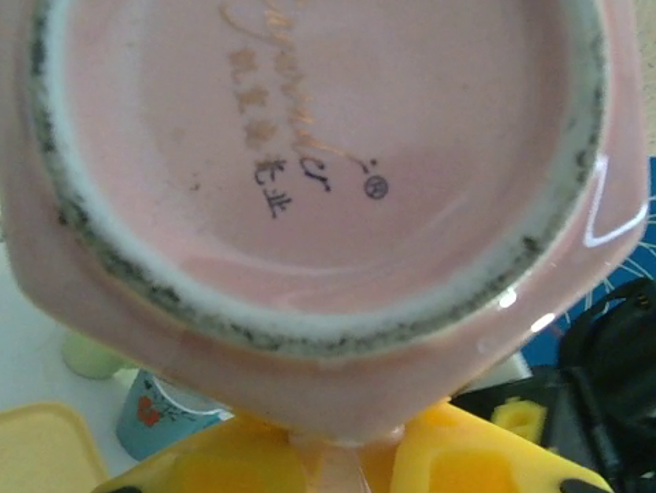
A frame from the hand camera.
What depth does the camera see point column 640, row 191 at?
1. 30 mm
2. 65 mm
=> 2.
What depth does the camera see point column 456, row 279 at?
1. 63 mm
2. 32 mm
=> 1.
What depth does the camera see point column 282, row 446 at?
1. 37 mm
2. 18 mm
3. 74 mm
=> 3.
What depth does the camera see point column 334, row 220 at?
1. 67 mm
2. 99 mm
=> 1.
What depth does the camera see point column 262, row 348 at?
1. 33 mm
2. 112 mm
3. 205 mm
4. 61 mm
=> 4.
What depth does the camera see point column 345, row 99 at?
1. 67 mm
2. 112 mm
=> 1.
